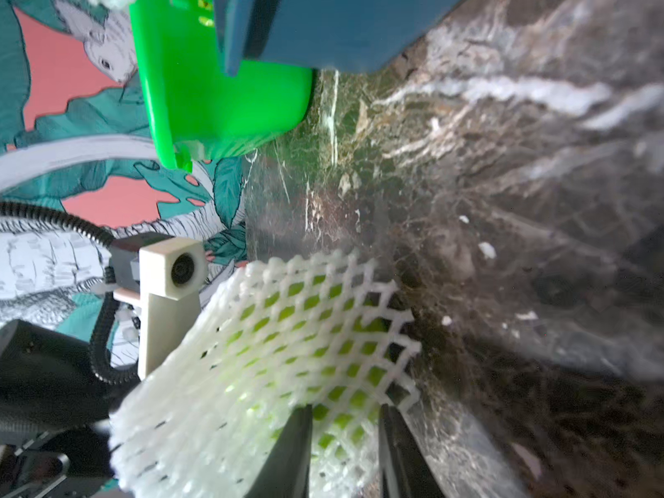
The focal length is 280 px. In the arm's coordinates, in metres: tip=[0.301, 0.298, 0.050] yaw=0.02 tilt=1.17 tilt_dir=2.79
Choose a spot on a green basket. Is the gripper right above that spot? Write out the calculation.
Green basket: at (216, 115)
Where the gripper would land: (432, 389)
Offset right in the picture: about -0.120 m
Offset up in the picture: about 0.122 m
Picture right, in the arm's axes = (cos(yaw), sin(yaw)) = (cos(0.02), sin(0.02)) = (1.000, 0.020)
Picture up, in the arm's axes = (-sin(yaw), cos(yaw)) = (-0.020, 1.000)
Move = offset right * picture right + offset up * picture up = -0.120 * (1.000, 0.020) + 0.122 * (-0.020, 1.000) = (-0.122, 0.120) m
New position = tip + move = (0.301, 0.298) + (-0.122, 0.120) = (0.179, 0.418) m
Length of the move = sqrt((-0.122)^2 + 0.120^2) = 0.171 m
Lined up (within 0.02 m)? 0.171 >= 0.02, so no
